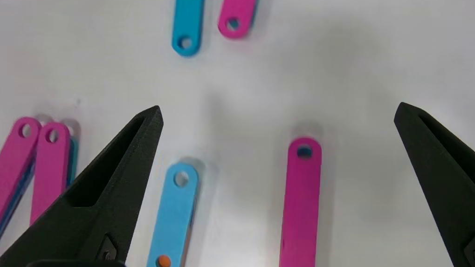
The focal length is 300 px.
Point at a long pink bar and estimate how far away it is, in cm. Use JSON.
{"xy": [49, 182], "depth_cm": 18.9}
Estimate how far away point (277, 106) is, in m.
0.192
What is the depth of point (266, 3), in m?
0.201
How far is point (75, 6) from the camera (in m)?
0.215
